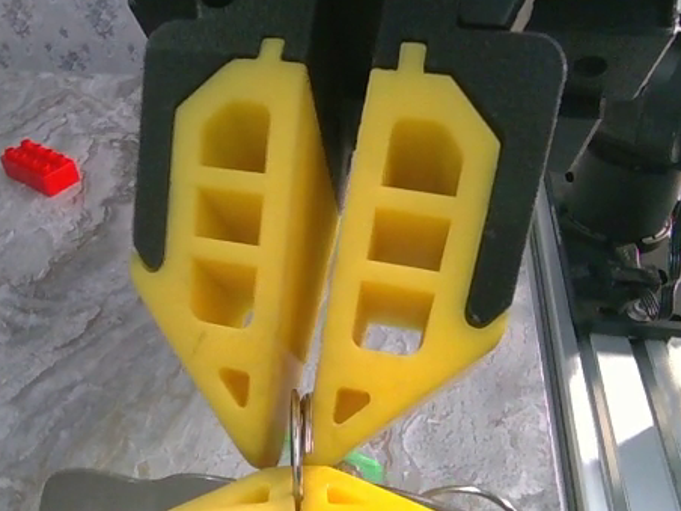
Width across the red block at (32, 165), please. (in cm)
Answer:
3.7 cm.
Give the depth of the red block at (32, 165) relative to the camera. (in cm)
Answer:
48.3 cm.
